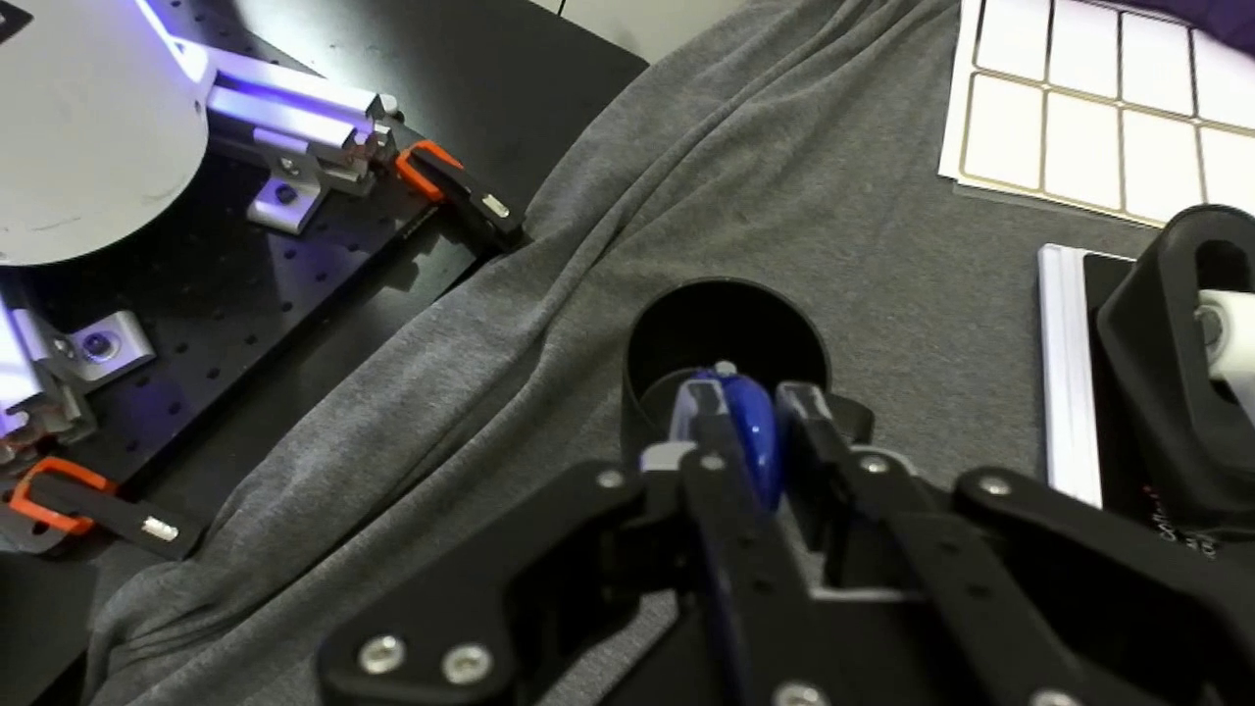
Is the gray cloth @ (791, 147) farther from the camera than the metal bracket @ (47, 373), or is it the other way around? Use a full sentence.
Of the gray cloth @ (791, 147) and the metal bracket @ (47, 373), the more distant from the viewpoint is the gray cloth.
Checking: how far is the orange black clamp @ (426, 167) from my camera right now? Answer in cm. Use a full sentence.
From where the picture was taken, the orange black clamp @ (426, 167) is about 43.6 cm away.
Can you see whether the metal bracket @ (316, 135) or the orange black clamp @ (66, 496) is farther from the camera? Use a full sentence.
Comparing the orange black clamp @ (66, 496) and the metal bracket @ (316, 135), the more distant object is the metal bracket.
